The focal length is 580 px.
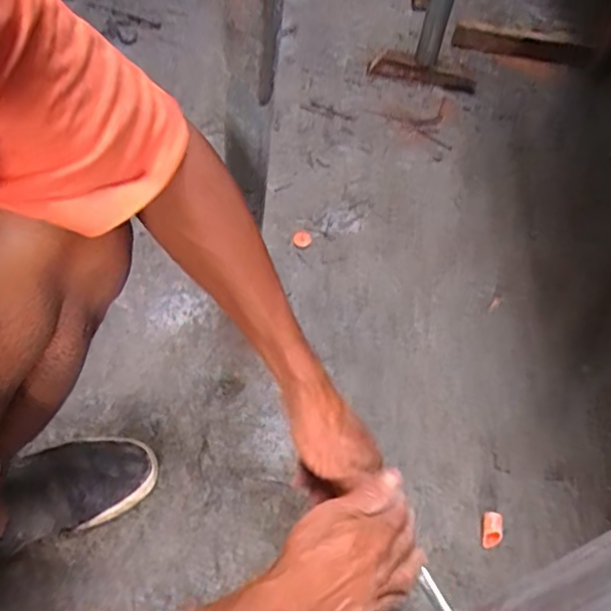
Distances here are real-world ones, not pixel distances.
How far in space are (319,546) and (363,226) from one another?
0.589 meters

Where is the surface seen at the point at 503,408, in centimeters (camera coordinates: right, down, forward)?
(25.7, 13.4, 74.9)

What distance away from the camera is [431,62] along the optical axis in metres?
1.199

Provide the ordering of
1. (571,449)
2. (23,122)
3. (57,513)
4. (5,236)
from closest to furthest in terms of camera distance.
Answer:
(23,122)
(5,236)
(57,513)
(571,449)

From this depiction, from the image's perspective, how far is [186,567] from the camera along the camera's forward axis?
61.2 centimetres

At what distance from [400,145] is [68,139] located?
2.723 ft

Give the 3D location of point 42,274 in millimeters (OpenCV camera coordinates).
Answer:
(-163, -19, 359)

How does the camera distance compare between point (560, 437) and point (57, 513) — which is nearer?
point (57, 513)

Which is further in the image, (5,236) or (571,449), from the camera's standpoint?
(571,449)

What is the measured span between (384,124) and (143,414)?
0.704 metres

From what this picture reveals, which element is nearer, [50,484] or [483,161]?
[50,484]

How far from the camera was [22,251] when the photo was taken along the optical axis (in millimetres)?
346

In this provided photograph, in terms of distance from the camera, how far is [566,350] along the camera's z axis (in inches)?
32.74

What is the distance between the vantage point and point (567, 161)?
3.857 feet

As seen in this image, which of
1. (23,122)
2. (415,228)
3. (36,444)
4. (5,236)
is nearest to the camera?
(23,122)

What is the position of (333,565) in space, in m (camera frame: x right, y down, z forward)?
(0.021, 0.193, 0.429)

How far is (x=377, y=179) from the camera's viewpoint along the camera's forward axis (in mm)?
1003

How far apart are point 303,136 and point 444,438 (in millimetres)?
604

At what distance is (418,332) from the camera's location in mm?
808

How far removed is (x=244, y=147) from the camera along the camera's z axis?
1.737 feet

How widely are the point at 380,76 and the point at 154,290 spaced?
664 millimetres

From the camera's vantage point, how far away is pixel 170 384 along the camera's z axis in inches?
29.05

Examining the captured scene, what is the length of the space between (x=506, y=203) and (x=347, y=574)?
76.0 cm
